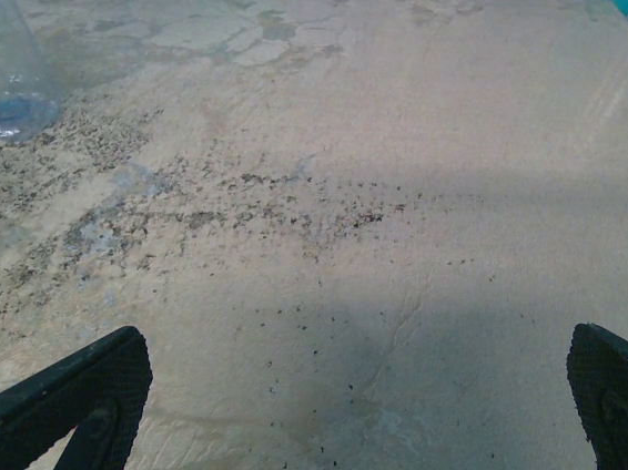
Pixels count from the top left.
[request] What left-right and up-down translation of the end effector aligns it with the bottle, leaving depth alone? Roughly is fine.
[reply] Needs 199mm to the left and 11mm up to point at the bottle.
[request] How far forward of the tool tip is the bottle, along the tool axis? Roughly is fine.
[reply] About 186mm.
